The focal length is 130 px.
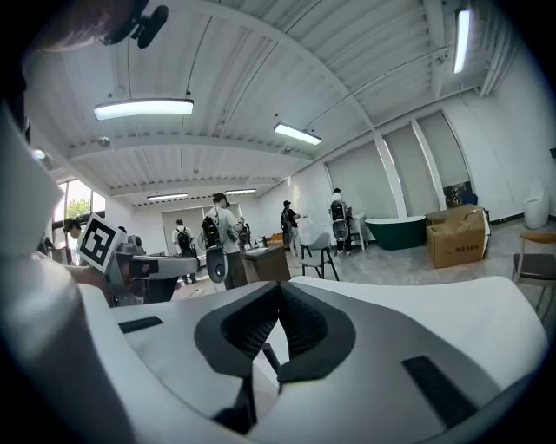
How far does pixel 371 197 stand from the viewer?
2928mm

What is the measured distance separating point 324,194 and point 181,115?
3852 millimetres

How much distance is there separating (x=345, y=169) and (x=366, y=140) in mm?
961

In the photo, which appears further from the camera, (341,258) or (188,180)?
(188,180)

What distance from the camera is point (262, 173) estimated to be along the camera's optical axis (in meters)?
4.435

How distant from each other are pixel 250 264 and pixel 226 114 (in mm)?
2339

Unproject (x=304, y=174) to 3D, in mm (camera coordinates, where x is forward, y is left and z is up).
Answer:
(4372, -891, 1497)

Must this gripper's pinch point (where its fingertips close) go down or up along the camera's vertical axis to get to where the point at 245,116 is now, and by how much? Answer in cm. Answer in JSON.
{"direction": "up", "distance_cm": 174.5}

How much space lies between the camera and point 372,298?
0.642 metres

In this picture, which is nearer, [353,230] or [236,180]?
[353,230]

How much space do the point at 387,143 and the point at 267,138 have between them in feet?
9.264

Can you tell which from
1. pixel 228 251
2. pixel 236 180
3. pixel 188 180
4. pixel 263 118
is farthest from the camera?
pixel 236 180

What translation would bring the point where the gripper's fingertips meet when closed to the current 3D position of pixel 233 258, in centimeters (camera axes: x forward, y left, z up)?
(156.1, 59.2, -48.6)

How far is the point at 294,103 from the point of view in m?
1.764

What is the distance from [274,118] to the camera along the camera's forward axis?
204.7cm

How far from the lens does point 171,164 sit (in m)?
2.430

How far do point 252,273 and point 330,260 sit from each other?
1121mm

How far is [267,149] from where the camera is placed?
2797 mm

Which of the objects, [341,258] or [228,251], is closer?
[228,251]

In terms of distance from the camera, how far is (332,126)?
2.475 meters

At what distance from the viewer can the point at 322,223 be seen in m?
4.045

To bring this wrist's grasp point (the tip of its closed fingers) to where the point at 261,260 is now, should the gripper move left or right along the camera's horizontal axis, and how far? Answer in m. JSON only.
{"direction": "left", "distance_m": 0.209}

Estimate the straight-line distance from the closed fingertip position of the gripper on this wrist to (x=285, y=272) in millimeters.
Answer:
1895

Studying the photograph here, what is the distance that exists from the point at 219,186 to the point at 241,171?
2.905 ft

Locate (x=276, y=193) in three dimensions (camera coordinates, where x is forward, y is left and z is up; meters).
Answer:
(5.578, 0.075, 1.047)

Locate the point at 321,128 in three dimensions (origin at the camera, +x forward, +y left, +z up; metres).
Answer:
(2.537, -0.961, 1.989)

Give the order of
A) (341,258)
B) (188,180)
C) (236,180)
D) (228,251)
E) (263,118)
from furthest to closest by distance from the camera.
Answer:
1. (236,180)
2. (188,180)
3. (341,258)
4. (263,118)
5. (228,251)
